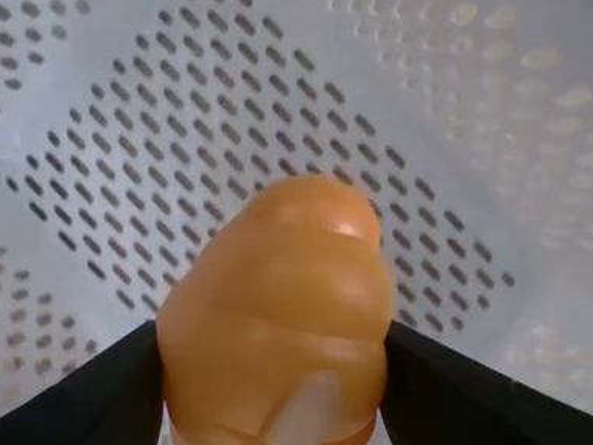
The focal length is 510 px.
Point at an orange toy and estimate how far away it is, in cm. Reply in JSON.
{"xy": [274, 315], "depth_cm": 8.3}
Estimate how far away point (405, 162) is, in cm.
16.5
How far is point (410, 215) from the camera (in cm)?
16.8
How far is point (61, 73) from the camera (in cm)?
16.5
